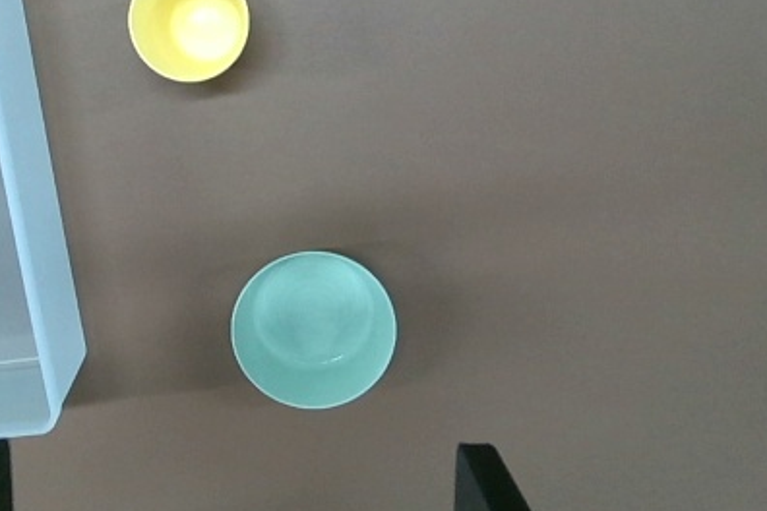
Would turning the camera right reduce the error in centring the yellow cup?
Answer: No
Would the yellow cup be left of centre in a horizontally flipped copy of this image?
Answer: No
